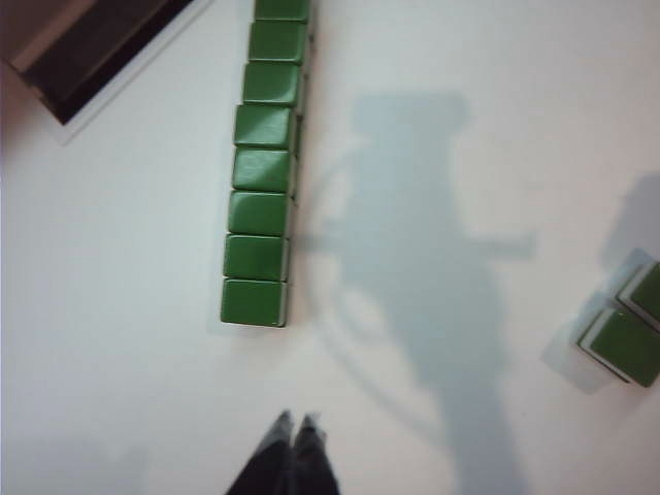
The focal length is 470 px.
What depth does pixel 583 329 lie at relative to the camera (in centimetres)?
35.6

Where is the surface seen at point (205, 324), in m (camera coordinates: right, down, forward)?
(-0.110, 0.063, 0.389)

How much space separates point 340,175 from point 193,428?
239mm

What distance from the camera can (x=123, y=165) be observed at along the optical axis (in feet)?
1.355

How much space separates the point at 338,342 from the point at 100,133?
28.0 cm

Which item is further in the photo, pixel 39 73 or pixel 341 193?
pixel 39 73

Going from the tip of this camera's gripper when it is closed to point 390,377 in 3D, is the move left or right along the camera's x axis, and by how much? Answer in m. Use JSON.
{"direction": "right", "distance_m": 0.050}

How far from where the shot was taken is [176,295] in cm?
39.5

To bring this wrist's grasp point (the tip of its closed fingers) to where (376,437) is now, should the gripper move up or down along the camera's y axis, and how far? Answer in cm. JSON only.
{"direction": "down", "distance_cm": 10.8}

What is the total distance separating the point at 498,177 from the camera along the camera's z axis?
37.6 centimetres

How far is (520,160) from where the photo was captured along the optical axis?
376 millimetres

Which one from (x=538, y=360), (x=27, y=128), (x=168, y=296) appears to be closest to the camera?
(x=538, y=360)

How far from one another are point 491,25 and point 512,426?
32.1cm

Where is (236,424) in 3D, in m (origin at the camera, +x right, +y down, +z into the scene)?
(-0.082, 0.141, 0.377)

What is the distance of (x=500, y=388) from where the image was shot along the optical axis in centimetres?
35.8

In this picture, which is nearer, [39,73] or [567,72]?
[567,72]

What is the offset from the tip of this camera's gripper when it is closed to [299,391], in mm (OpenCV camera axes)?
(-22, 76, 279)

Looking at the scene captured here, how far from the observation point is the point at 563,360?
35.5cm

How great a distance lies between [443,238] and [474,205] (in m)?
0.036

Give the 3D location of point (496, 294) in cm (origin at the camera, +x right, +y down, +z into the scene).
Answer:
(12.3, 3.6, 36.6)

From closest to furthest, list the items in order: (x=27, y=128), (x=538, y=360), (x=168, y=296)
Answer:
1. (x=538, y=360)
2. (x=168, y=296)
3. (x=27, y=128)

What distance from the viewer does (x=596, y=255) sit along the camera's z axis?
14.23 inches

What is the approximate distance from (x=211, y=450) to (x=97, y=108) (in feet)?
1.024

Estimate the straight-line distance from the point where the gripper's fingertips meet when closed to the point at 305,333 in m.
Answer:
0.286

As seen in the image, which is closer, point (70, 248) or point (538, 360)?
point (538, 360)

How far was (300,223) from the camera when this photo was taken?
0.390 metres

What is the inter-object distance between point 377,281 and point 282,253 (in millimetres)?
84
